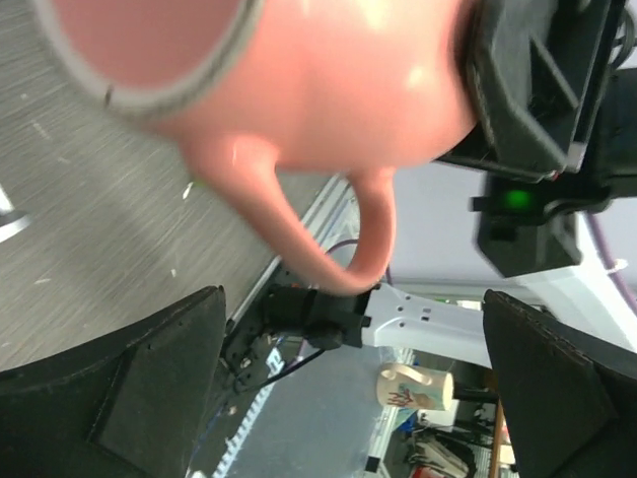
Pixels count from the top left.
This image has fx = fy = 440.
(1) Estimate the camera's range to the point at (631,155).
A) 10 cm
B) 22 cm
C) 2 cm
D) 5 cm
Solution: B
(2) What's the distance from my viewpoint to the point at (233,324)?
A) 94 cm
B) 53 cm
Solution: B
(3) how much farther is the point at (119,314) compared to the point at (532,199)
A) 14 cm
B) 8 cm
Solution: A
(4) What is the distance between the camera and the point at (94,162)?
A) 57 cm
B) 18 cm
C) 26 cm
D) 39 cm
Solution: D
